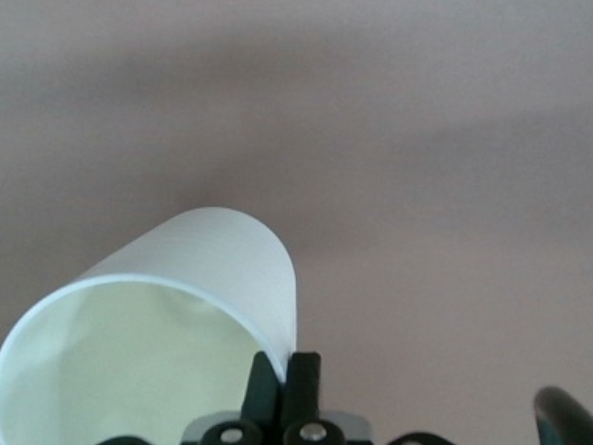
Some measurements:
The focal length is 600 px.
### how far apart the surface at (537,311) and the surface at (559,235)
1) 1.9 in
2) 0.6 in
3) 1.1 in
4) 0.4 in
1) 1.9 in

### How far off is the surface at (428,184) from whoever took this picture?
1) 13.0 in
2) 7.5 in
1) 13.0 in

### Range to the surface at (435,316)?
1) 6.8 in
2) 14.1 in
2) 14.1 in

